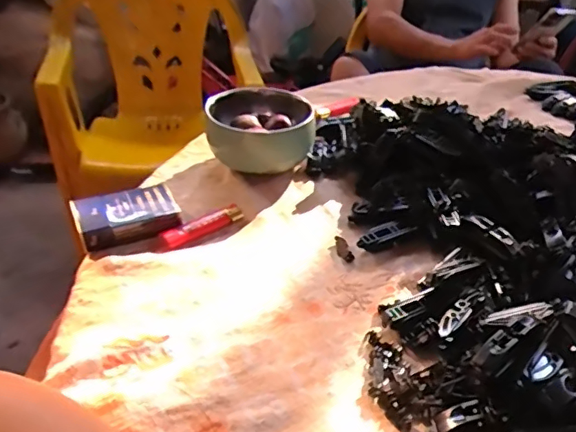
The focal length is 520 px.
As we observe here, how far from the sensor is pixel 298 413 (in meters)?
0.357

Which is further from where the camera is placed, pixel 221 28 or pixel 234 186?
pixel 221 28

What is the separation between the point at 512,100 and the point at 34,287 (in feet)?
4.595

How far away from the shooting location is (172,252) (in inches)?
19.38

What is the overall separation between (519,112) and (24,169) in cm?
183.2

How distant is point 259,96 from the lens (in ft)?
2.070

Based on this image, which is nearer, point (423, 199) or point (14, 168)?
point (423, 199)

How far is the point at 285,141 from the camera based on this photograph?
568 millimetres

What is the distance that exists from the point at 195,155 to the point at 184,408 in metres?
0.355

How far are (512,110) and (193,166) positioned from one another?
0.508 metres

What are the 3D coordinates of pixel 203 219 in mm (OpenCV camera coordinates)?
(-82, 4, 528)

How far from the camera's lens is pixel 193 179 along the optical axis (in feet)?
1.948

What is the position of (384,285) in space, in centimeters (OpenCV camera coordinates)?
(8.8, 6.3, 46.3)

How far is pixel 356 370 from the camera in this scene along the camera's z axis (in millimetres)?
387

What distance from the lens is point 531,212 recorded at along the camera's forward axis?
0.519m

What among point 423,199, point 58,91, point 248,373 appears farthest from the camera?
point 58,91

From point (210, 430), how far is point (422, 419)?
0.477ft

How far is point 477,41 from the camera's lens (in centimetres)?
120.5

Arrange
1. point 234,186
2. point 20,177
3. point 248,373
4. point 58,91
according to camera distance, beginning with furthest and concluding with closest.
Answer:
point 20,177, point 58,91, point 234,186, point 248,373

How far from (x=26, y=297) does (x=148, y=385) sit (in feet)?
4.575

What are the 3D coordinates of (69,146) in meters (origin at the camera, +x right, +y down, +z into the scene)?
(-0.565, -0.180, 1.451)

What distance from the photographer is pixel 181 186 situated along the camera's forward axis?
1.917ft

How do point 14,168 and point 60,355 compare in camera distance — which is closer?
point 60,355
